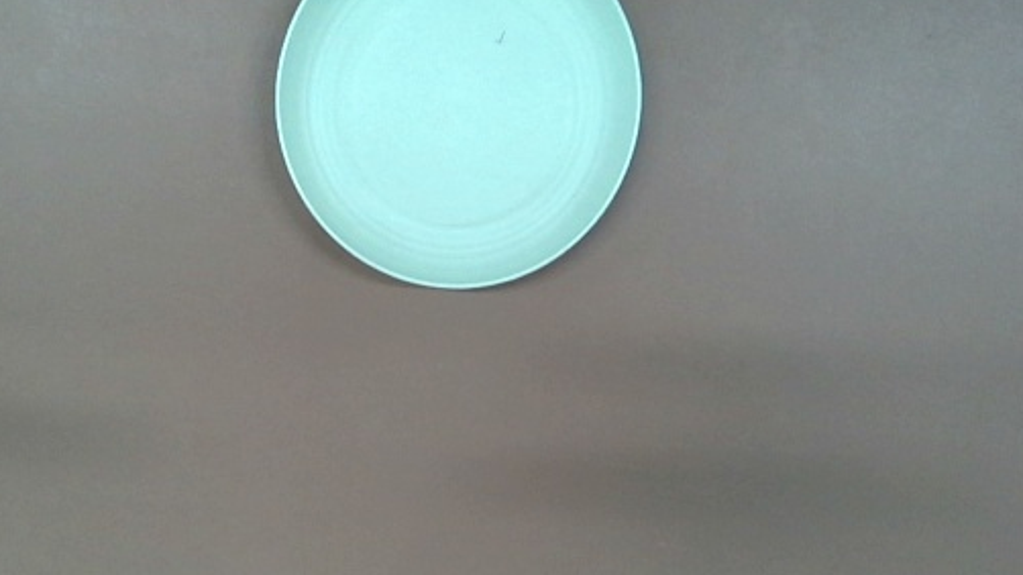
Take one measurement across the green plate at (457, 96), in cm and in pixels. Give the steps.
Real span: about 22.6 cm
Edge pixels: (276, 96), (640, 96)
Span in the image = 640 - 276 = 364 px
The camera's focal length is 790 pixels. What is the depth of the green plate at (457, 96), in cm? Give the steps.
Distance from the camera = focal length * real span / span in the image = 790 * 22.6 / 364 = 49.0 cm
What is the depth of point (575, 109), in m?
0.50
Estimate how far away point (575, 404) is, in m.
0.56
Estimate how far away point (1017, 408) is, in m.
0.56
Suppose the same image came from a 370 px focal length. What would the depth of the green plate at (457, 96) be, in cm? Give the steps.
Distance from the camera = focal length * real span / span in the image = 370 * 22.6 / 364 = 23.0 cm
